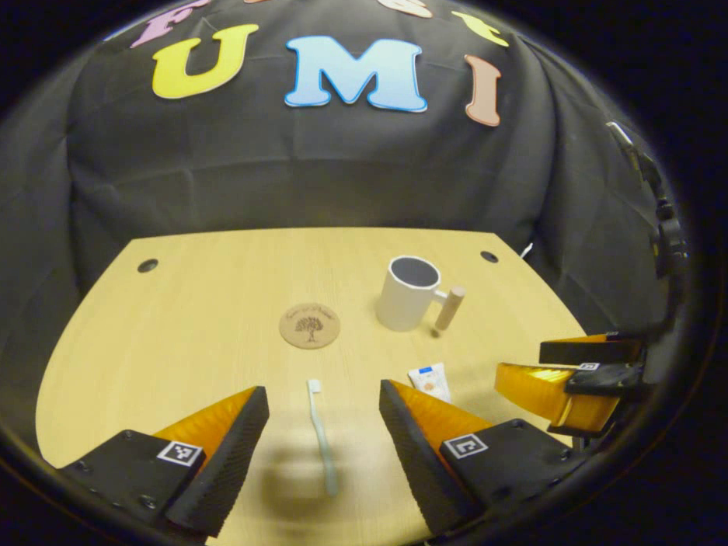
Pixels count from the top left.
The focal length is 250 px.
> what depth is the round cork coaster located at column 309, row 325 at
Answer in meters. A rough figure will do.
Close to 0.35 meters.
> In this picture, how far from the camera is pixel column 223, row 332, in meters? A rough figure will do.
Somewhere near 0.31 meters.
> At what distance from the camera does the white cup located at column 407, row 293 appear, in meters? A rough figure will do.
About 0.33 meters.
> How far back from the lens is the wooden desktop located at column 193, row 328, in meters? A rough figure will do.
Roughly 0.31 meters from the viewpoint.
